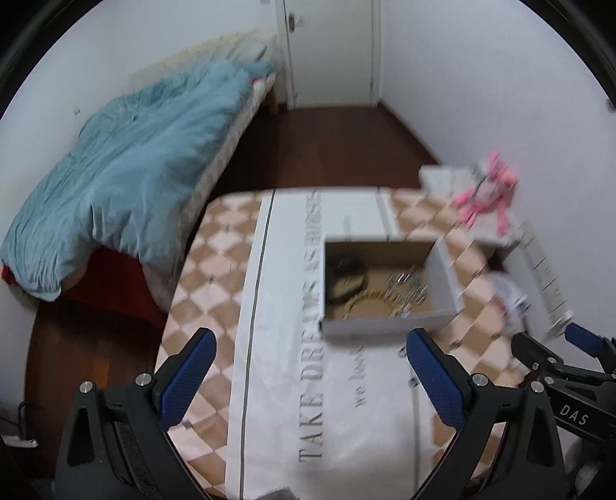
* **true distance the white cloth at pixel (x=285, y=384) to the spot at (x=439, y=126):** 1.499 m
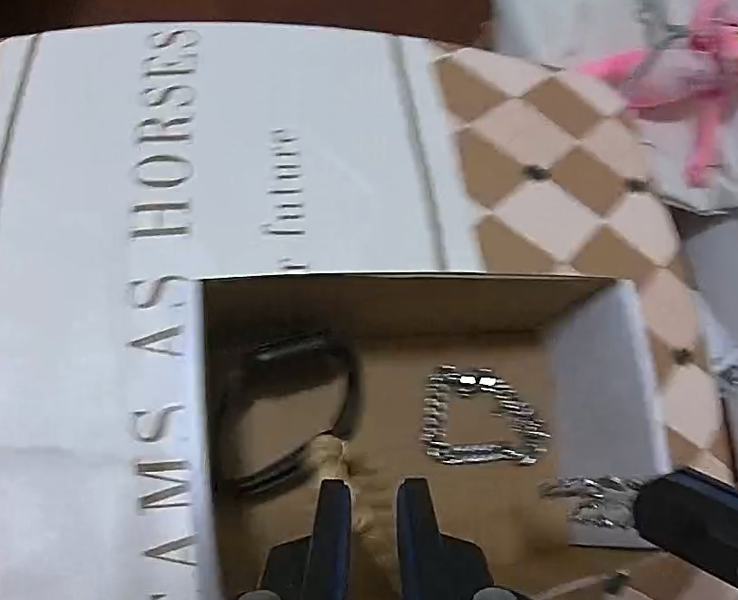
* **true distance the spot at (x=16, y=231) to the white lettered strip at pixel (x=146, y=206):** 0.067 m
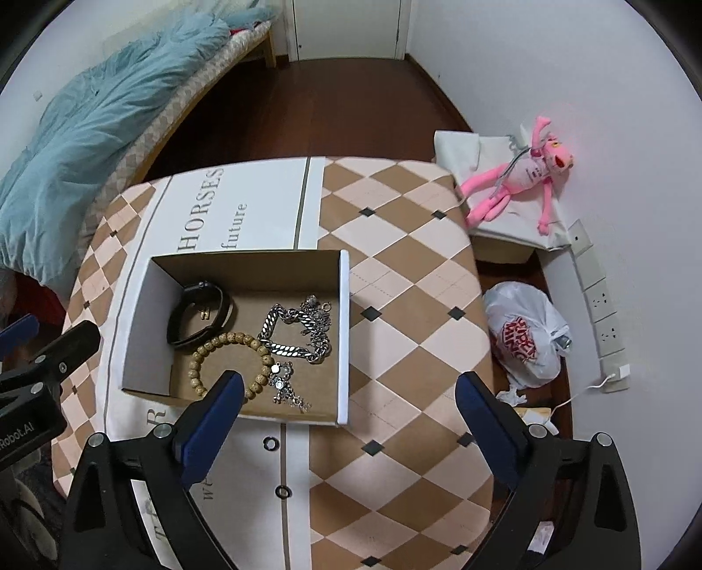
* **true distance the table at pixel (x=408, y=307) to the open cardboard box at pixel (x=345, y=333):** 0.102 m
